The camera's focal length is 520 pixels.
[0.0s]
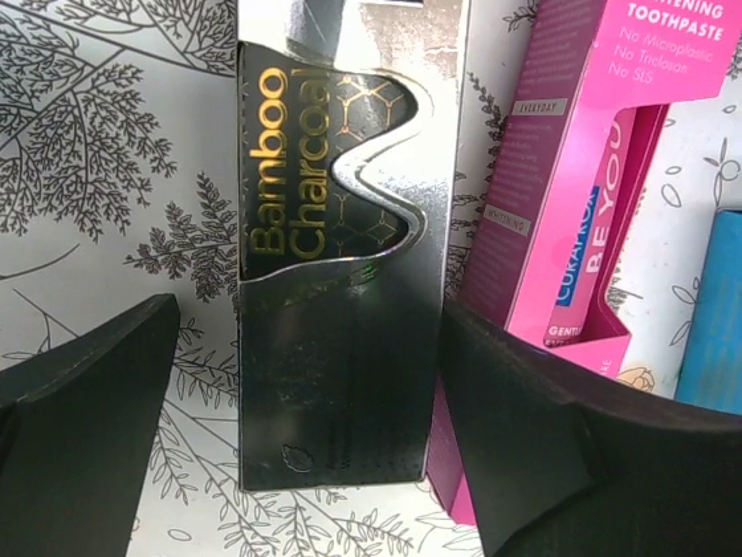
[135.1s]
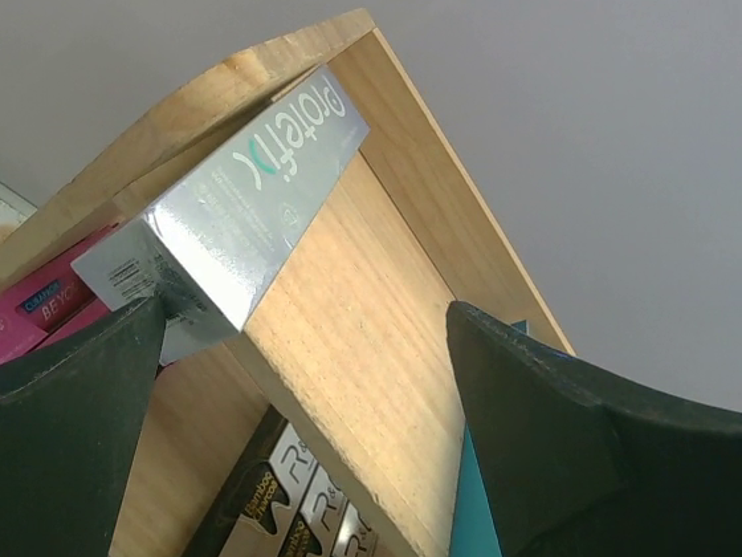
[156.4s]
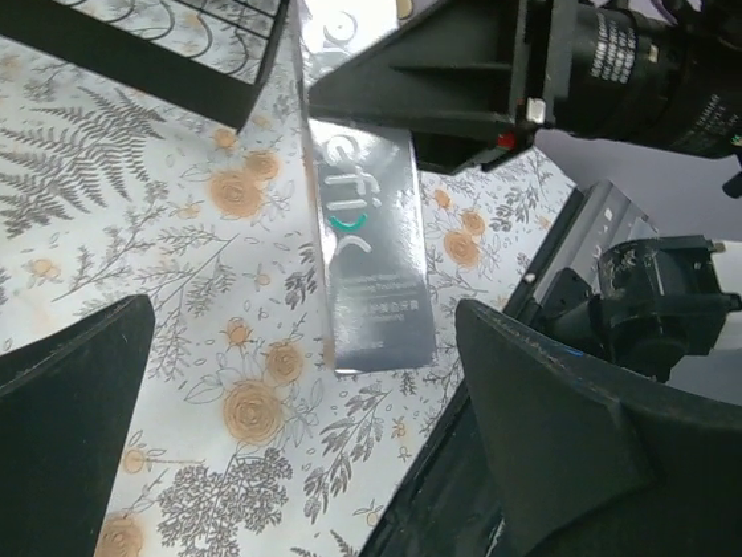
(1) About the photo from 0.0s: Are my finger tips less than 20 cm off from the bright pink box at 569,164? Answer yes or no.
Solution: Yes
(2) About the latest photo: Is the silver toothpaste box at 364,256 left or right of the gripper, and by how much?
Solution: Right: 2.4 cm
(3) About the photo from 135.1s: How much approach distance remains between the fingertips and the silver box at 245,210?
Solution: 3.5 cm
